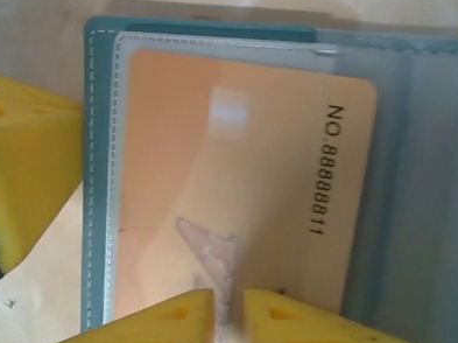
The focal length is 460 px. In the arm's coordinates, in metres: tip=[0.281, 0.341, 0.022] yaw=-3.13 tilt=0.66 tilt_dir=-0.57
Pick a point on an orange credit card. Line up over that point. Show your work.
Orange credit card: pixel (227, 191)
Going straight down, the gripper lands at: (238, 305)
Offset right in the image: about -0.002 m
Offset up in the image: about 0.025 m
Image right, in the arm's axes = (cos(yaw), sin(yaw)) = (cos(-3.13), sin(-3.13)) = (-1.000, -0.012)
Image up, in the arm's axes = (-sin(yaw), cos(yaw)) = (0.012, -1.000)
Move = offset right * image right + offset up * image up = -0.002 * (-1.000, -0.012) + 0.025 * (0.012, -1.000) = (0.002, -0.025) m
Goal = tip + move = (0.281, 0.341) + (0.002, -0.025) = (0.283, 0.316) m
Length of the move = sqrt(0.002^2 + (-0.025)^2) = 0.025 m
Lined up already (within 0.02 m)? 0.025 >= 0.02, so no
